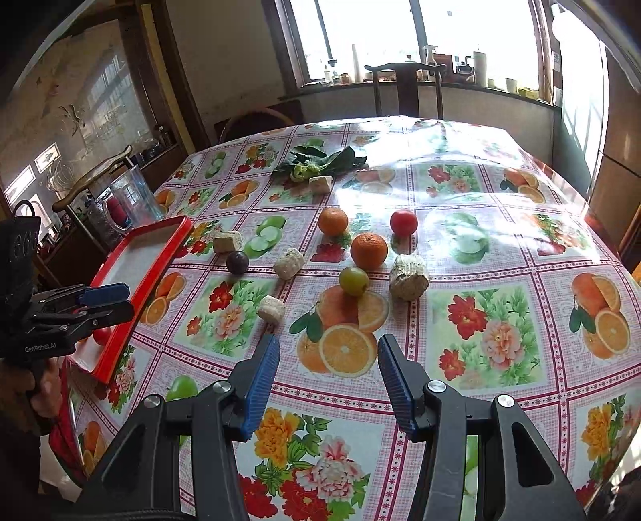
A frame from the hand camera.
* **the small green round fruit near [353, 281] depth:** 21.2 cm.
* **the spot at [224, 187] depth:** 46.8 cm.
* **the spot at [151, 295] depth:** 28.9 cm.
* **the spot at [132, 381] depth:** 19.5 cm.
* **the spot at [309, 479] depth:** 12.4 cm.
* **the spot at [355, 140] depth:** 44.3 cm.
